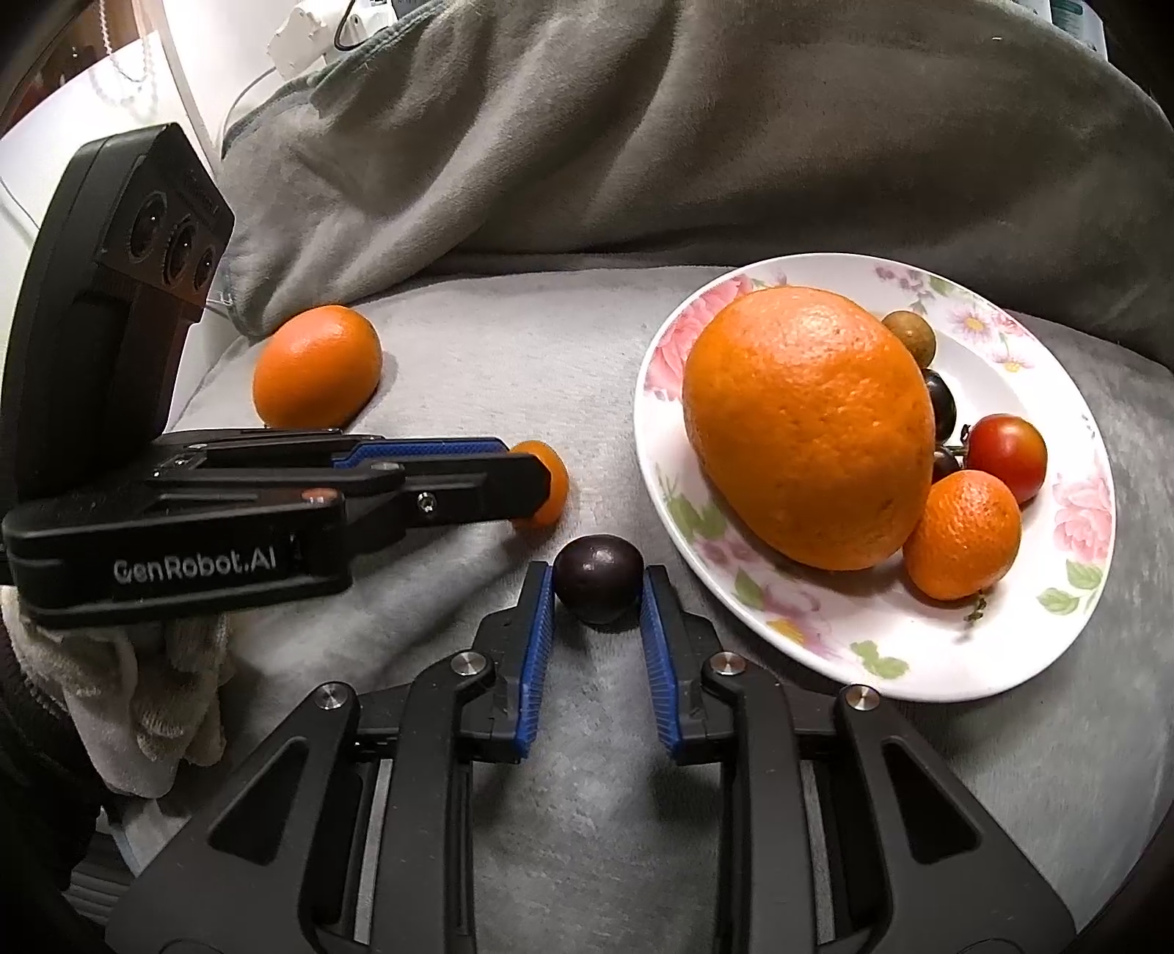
**Question:** In a smallest-to-largest lineup, would putting the dark purple fruit near (596, 571) before the big orange near (808, 415) be a mistake?
[A] yes
[B] no
**Answer:** B

**Question:** Which side of the dark purple fruit near (596, 571) would I tap, right or left as seen in the image, to move it farther from the big orange near (808, 415)?
[A] right
[B] left
**Answer:** A

**Question:** Which has less clearance from the photo's top edge, the dark purple fruit near (596, 571) or the big orange near (808, 415)?
[A] the big orange
[B] the dark purple fruit
**Answer:** A

**Question:** Would sliding the dark purple fruit near (596, 571) a little leftward in the image bring it nearer to the big orange near (808, 415)?
[A] no
[B] yes
**Answer:** A

**Question:** If a label said the big orange near (808, 415) is longer than the dark purple fruit near (596, 571), would the label be inaccurate?
[A] yes
[B] no
**Answer:** B

